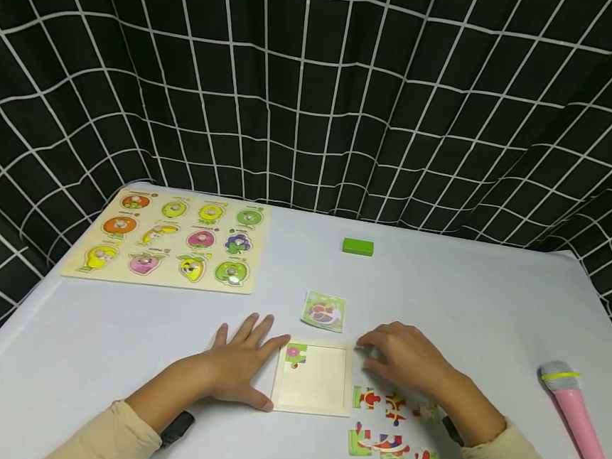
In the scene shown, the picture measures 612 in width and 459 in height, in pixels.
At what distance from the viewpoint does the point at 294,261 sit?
0.63 m

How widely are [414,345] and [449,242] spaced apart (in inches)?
13.75

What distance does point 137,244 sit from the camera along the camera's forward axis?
2.048ft

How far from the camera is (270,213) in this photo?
707 mm

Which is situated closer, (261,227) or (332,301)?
(332,301)

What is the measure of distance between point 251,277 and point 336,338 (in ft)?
0.60

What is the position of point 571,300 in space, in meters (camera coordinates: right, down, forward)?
(0.532, 0.159, 0.627)

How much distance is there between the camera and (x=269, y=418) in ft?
1.50

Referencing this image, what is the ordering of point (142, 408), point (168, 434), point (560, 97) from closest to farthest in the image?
point (142, 408), point (168, 434), point (560, 97)

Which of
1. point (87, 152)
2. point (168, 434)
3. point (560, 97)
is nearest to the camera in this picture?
point (168, 434)

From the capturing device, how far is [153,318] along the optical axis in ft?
1.79

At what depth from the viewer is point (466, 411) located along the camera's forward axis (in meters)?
0.36

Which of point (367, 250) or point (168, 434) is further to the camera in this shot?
point (367, 250)

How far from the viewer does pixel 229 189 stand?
2.368ft

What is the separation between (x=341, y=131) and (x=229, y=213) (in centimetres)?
28.9

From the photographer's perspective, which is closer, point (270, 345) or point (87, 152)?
point (270, 345)

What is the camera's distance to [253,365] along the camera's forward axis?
0.46 m

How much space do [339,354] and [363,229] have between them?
0.949ft

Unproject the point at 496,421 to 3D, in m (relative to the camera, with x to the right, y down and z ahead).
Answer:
(0.205, 0.231, 0.348)

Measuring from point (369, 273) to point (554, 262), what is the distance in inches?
17.19

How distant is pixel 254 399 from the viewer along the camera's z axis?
441 millimetres

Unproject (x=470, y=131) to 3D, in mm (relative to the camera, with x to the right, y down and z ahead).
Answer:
(260, -173, 510)

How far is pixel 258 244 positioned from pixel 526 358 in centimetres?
51.8
